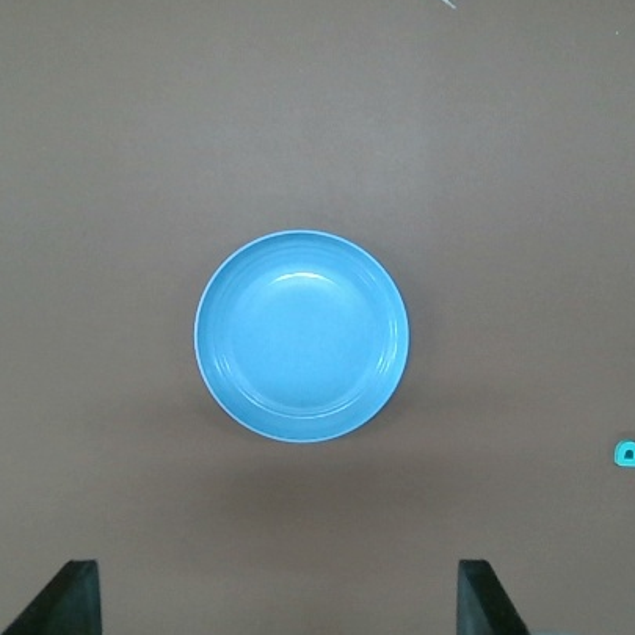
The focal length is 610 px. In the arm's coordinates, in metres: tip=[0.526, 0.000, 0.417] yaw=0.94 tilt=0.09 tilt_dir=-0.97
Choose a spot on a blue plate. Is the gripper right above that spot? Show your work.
Blue plate: at (301, 320)
Spot straight below the gripper: (320, 334)
Gap right in the image: about -0.017 m
Gap up in the image: about 0.013 m
Image right, in the arm's axes = (cos(yaw), sin(yaw)) = (cos(0.94), sin(0.94)) = (0.590, 0.808)
Image up, in the arm's axes = (-sin(yaw), cos(yaw)) = (-0.808, 0.590)
Move = gap right * image right + gap up * image up = -0.017 * (0.590, 0.808) + 0.013 * (-0.808, 0.590) = (-0.021, -0.006) m
New position = tip + move = (0.526, 0.000) + (-0.021, -0.006) = (0.505, -0.006) m
Length of the move = sqrt((-0.021)^2 + (-0.006)^2) = 0.022 m
Lined up (within 0.02 m)? 0.022 >= 0.02, so no
